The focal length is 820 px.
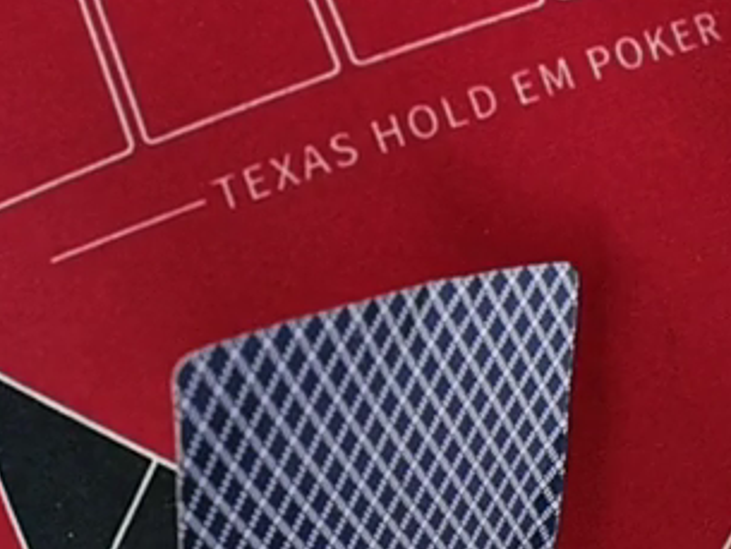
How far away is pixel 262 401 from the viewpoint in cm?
8.8

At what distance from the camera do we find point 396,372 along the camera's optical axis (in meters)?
0.10

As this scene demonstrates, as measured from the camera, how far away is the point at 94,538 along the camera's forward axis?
13.4cm

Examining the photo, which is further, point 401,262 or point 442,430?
point 401,262

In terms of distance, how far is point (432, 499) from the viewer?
10.4 cm

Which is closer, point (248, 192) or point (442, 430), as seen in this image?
point (442, 430)

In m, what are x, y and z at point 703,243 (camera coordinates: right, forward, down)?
(0.059, 0.134, -0.006)

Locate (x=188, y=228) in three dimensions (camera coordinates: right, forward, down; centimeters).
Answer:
(-2.9, 13.3, -0.8)

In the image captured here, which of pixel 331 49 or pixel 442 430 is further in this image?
pixel 331 49

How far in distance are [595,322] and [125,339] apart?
7.9cm

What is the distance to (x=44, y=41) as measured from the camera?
0.13 meters

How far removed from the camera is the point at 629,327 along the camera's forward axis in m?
0.13

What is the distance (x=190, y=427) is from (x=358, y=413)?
0.071ft

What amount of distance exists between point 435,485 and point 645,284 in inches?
2.17

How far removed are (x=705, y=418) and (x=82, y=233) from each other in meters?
0.11

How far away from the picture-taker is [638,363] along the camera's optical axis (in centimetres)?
13.4

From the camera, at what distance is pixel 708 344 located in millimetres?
134

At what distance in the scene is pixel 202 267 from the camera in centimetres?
13.3

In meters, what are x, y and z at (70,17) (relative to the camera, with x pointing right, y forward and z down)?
(-0.050, 0.132, -0.046)

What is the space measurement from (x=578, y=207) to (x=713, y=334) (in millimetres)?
33

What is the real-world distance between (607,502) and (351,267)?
6.0 centimetres
